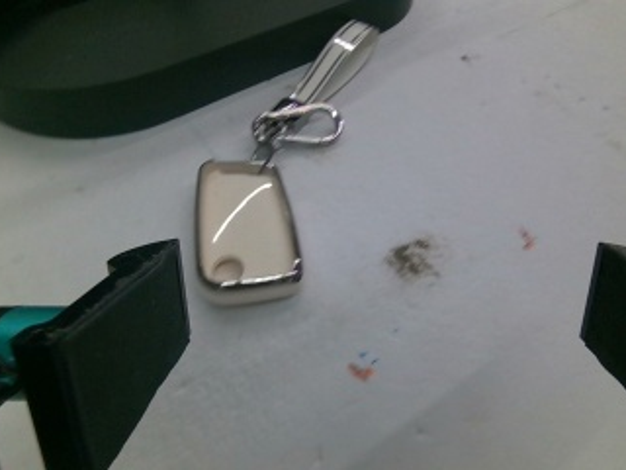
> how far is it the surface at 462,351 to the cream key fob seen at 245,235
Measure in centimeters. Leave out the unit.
9.7
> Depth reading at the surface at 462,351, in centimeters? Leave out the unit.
16.1
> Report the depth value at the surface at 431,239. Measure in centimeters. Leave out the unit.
19.0
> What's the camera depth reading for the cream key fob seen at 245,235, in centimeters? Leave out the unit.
17.4
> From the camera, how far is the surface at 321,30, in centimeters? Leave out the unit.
24.6
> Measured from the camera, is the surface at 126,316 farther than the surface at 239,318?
nope
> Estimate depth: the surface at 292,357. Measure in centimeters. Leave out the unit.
16.0
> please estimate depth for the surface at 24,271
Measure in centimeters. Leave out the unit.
18.2
